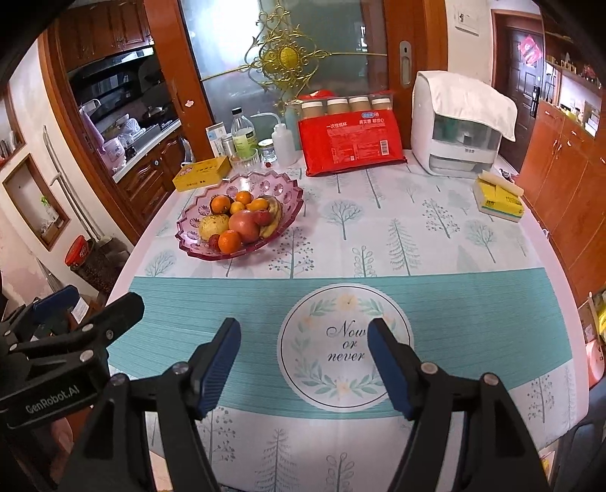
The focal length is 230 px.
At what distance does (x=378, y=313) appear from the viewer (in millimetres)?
344

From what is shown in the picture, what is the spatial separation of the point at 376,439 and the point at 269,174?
1.835ft

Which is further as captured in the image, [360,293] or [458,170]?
[458,170]

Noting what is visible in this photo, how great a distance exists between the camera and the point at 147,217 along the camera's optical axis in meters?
1.327

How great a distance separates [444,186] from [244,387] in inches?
25.38

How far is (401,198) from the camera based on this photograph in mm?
503

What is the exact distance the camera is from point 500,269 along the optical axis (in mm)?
345

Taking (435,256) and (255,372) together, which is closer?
(255,372)

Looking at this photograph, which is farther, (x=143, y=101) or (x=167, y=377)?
(x=143, y=101)

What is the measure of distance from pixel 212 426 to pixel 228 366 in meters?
0.269

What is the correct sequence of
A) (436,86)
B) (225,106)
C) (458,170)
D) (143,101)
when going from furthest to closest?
1. (143,101)
2. (225,106)
3. (458,170)
4. (436,86)

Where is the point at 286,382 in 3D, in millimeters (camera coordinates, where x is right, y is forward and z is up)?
(-24, 296, -174)

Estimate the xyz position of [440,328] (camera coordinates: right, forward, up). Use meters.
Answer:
(0.215, 0.308, -0.107)

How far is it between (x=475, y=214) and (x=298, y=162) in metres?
0.527

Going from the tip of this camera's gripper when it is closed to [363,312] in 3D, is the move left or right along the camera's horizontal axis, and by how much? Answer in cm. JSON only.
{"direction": "right", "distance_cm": 9.2}

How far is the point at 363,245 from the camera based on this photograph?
433mm

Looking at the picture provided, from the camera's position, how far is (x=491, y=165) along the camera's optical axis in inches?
18.53

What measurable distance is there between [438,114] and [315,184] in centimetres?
36.4

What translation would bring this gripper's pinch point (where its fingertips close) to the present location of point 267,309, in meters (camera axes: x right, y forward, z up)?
(-0.062, 0.246, -0.044)

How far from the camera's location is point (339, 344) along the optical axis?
32.2cm

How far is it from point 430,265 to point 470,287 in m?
0.091

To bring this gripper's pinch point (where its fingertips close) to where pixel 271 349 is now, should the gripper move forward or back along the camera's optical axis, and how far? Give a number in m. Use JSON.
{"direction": "forward", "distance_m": 0.202}

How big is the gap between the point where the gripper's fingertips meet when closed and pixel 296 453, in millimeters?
241

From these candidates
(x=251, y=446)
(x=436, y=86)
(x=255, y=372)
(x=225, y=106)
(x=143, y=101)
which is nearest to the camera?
(x=251, y=446)

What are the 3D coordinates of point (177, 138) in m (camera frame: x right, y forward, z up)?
(-1.063, 1.538, 1.029)

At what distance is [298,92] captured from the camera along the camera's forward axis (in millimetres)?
590

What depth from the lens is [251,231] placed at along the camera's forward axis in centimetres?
42.8
